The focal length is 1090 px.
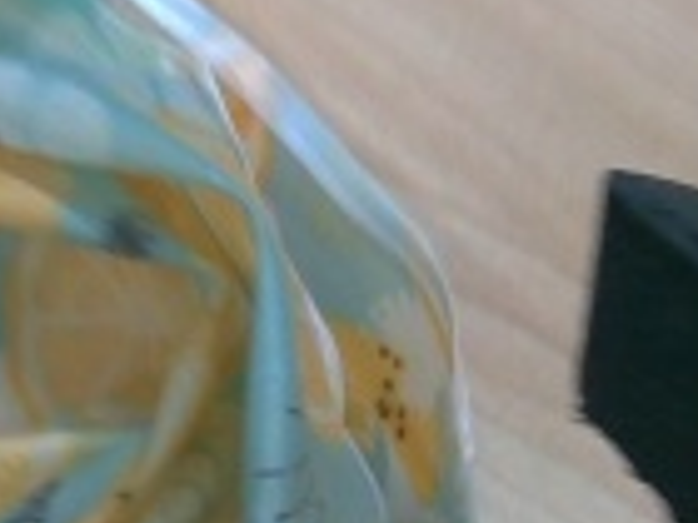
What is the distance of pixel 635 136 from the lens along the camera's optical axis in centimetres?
20.2

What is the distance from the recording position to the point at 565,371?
179 millimetres

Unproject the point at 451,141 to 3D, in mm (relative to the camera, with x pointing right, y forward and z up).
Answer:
(17, 197, 22)

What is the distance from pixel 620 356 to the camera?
100 mm

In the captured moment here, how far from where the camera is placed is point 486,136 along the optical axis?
0.198 m

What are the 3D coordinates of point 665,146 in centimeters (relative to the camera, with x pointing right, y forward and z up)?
(5.5, 20.2, 2.1)

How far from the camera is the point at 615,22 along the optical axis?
0.701ft

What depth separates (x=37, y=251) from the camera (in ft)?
0.516

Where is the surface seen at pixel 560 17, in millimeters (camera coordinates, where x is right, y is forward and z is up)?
(39, 213, 47)

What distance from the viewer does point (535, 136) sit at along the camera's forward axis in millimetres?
199

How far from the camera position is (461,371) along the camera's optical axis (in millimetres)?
176

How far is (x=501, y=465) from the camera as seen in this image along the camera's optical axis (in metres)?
0.171
